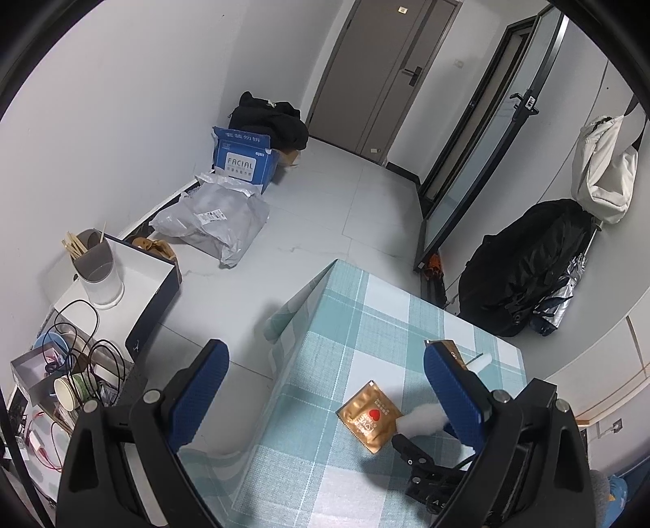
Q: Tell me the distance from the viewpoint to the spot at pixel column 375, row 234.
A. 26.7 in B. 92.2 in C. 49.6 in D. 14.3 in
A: C.
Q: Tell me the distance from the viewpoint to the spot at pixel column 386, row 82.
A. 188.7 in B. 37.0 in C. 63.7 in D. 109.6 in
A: C.
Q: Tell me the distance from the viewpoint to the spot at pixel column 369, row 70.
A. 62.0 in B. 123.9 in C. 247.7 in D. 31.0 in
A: A.
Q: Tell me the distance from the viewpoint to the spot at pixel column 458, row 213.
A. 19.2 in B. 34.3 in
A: B.
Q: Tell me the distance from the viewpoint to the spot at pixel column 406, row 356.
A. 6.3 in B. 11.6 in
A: B.
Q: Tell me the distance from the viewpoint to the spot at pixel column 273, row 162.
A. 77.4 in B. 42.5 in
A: B.
